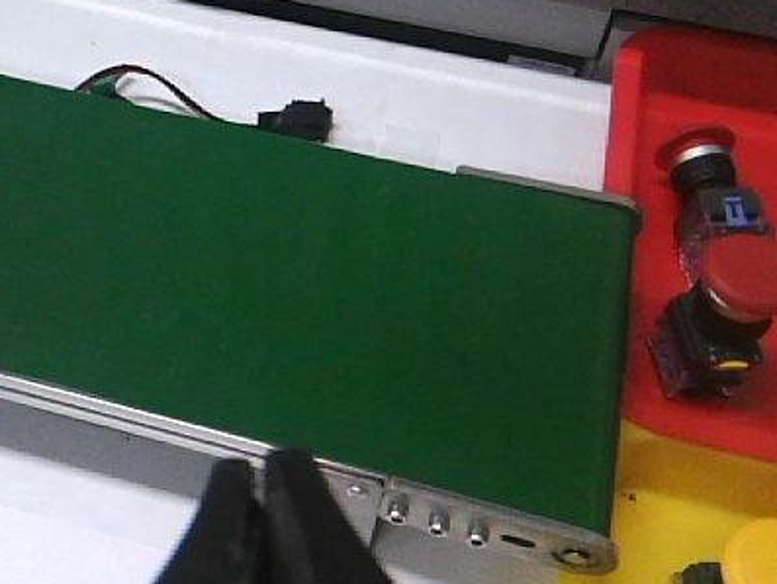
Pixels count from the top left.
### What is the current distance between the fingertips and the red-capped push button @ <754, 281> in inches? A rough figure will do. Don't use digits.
Thirteen inches

